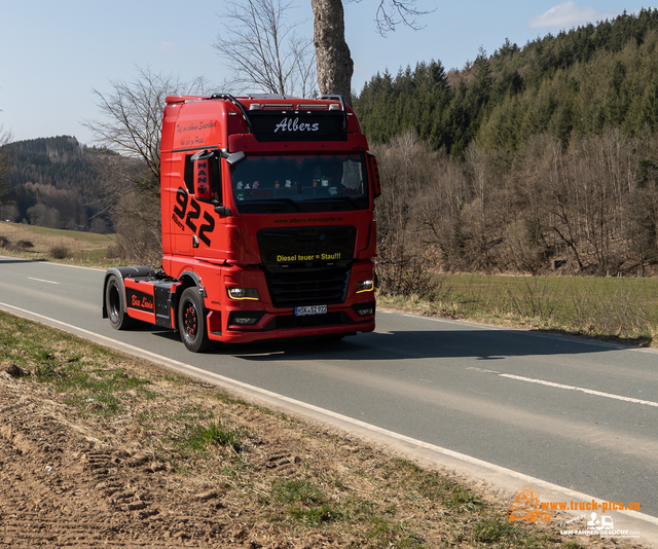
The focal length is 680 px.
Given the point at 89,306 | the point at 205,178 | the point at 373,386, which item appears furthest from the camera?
the point at 89,306

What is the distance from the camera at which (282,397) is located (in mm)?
7711

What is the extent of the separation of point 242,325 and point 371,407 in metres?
2.98

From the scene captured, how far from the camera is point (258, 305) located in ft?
31.3

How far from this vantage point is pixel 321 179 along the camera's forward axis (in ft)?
32.1

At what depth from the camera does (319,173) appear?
32.1 ft

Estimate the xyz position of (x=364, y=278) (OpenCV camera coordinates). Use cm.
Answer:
(53, 5, 1019)

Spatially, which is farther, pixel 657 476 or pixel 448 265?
pixel 448 265

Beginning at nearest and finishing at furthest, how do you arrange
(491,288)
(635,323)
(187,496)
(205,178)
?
1. (187,496)
2. (205,178)
3. (635,323)
4. (491,288)

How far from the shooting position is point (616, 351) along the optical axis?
10.2 metres

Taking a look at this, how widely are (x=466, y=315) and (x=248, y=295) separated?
20.2 ft

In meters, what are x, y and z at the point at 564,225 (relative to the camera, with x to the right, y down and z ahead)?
(19.27, -3.99, 55.41)

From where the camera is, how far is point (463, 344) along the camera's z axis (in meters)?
10.8

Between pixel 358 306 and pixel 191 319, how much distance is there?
2575mm

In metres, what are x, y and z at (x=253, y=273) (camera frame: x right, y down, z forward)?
(-1.06, -0.01, 9.48)

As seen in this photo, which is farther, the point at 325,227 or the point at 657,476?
the point at 325,227

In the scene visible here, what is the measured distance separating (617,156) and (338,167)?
57.5 meters

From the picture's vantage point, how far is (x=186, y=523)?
3.97m

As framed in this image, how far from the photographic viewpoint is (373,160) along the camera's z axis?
10.1 m

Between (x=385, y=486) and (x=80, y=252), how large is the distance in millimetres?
43270

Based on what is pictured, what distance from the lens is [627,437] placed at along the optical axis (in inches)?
235

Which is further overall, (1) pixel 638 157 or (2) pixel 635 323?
(1) pixel 638 157

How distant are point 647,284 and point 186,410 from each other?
117 feet
